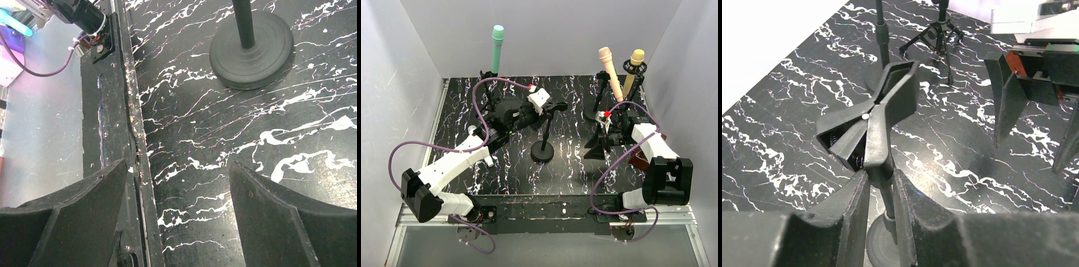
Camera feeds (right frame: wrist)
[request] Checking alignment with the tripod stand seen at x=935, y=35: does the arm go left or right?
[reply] right
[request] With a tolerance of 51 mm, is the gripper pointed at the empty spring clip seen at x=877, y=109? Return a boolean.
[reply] true
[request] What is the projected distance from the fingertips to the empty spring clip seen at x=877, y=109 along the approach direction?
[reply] approximately 3.5 cm
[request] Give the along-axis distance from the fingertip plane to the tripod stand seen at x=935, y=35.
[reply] approximately 40.7 cm
